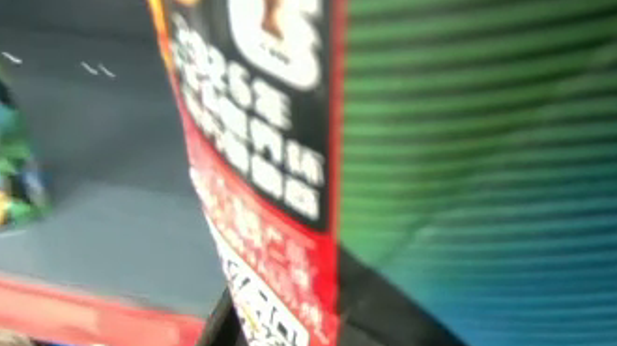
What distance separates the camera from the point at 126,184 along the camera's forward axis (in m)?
0.565

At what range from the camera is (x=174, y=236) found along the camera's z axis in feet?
1.660

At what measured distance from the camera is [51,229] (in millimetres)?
532

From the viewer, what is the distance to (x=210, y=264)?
476 millimetres

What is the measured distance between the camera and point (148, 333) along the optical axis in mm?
451

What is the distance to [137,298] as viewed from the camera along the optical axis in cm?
45.6
